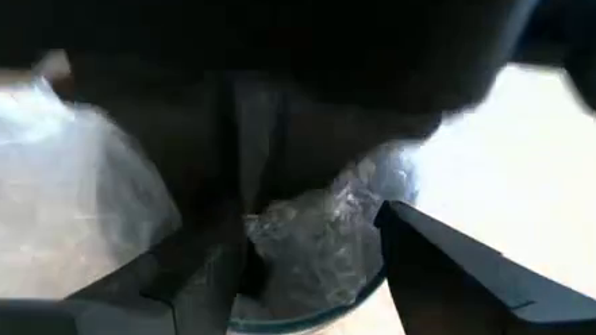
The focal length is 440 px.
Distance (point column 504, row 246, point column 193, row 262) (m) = 0.202
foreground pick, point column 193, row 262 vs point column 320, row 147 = point column 193, row 262
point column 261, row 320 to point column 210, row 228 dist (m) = 0.034
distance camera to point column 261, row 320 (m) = 0.107
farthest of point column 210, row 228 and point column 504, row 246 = point column 504, row 246
